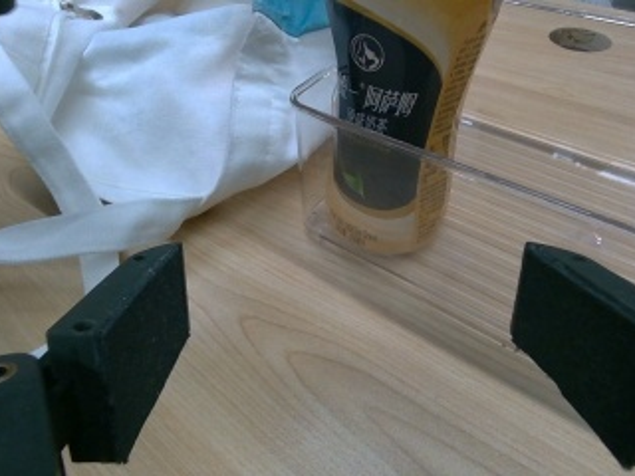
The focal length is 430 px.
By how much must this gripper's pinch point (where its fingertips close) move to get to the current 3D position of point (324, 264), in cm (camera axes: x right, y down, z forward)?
(-0.4, 0.7, 10.4)

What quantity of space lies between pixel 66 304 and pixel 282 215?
117 mm

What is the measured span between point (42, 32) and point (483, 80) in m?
0.311

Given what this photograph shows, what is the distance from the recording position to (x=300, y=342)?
188mm

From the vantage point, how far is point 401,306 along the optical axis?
7.86 inches

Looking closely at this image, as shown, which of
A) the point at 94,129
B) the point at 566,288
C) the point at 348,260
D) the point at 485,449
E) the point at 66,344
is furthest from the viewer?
the point at 94,129

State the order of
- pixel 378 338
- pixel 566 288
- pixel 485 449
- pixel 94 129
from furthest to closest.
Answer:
pixel 94 129 > pixel 378 338 > pixel 485 449 > pixel 566 288

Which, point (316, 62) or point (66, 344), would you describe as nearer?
point (66, 344)

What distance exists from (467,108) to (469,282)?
0.158 meters

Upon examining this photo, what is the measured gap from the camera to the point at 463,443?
0.521 ft

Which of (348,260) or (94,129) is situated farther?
(94,129)

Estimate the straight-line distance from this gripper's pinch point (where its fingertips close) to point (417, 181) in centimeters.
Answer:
6.8

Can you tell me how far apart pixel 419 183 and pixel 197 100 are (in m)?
0.161

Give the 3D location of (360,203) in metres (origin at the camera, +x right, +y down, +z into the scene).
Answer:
(0.019, -0.015, 0.192)

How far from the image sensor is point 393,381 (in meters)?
0.176

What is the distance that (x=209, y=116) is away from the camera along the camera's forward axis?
0.849 feet

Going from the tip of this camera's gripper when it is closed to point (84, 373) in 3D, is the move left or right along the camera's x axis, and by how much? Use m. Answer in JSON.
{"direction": "left", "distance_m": 0.042}

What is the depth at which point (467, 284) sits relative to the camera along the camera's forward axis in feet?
0.676

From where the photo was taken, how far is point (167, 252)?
89 mm

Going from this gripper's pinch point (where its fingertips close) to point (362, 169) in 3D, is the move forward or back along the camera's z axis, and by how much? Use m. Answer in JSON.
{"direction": "forward", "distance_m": 0.065}

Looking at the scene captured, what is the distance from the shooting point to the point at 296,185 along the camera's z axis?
257 mm

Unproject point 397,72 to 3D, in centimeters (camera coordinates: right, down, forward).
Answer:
(2.8, -5.8, 15.0)

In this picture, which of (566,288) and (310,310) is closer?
(566,288)

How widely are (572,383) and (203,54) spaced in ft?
0.858

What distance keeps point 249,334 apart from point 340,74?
116mm

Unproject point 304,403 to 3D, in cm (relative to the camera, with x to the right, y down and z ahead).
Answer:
(-0.5, 6.5, 17.0)

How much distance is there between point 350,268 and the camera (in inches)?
8.48
